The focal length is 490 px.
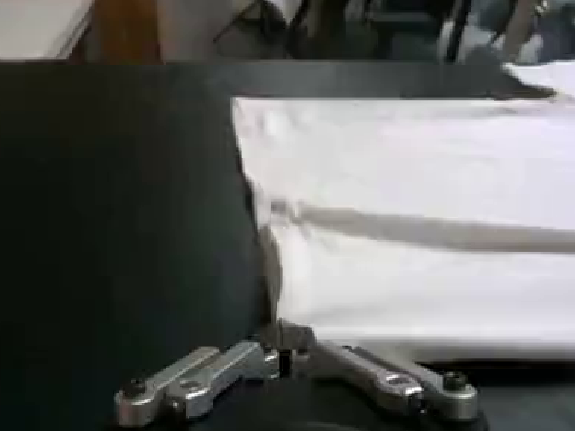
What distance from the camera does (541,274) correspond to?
320mm

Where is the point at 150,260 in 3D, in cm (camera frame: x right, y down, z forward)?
(-8.9, 2.9, 30.7)

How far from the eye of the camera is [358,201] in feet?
1.173

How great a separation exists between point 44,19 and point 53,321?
2.143 feet

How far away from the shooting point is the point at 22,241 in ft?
1.023

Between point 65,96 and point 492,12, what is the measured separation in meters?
3.248

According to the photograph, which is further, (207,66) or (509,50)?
(509,50)

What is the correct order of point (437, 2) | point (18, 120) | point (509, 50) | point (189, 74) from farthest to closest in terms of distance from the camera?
point (437, 2)
point (509, 50)
point (189, 74)
point (18, 120)

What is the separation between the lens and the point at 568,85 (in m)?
0.602

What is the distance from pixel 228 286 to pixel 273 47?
3.288 metres

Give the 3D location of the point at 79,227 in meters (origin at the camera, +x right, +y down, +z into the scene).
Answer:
(-0.144, 0.009, 0.327)

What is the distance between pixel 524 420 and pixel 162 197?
0.268 metres

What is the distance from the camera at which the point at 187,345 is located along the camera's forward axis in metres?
0.257

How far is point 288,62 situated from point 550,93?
0.310 metres

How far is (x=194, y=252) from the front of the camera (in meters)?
0.315

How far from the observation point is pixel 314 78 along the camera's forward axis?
569 millimetres

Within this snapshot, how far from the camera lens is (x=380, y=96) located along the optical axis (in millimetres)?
538

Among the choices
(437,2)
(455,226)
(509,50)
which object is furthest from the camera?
(437,2)

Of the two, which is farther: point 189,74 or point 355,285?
point 189,74

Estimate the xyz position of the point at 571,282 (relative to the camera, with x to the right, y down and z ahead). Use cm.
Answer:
(17.9, 4.2, 31.7)

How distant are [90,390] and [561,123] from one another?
1.648 ft

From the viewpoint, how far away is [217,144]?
1.417 ft

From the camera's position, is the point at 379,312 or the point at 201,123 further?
the point at 201,123
